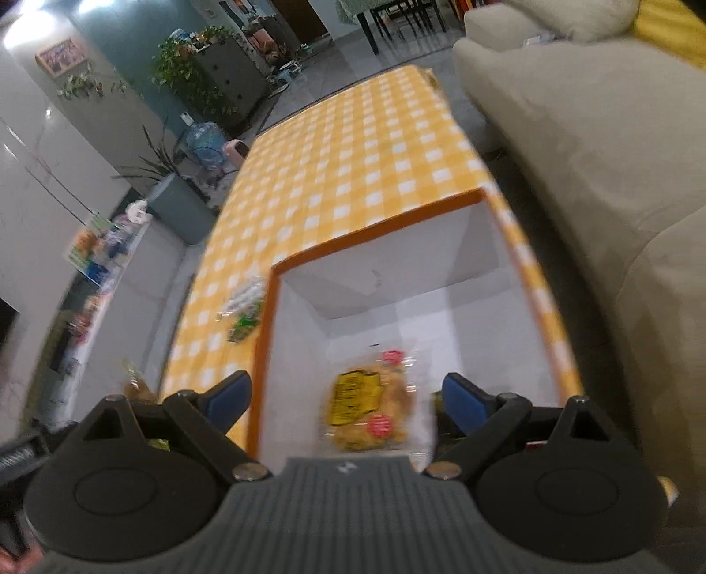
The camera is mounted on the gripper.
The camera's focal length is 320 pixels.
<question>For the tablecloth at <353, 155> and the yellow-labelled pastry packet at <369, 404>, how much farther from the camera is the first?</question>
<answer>337 millimetres</answer>
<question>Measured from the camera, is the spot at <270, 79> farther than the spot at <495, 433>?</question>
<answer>Yes</answer>
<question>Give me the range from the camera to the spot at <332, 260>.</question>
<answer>319 millimetres</answer>
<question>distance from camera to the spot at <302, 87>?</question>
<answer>2952 millimetres</answer>
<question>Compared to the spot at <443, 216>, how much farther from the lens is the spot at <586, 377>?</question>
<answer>288 millimetres</answer>
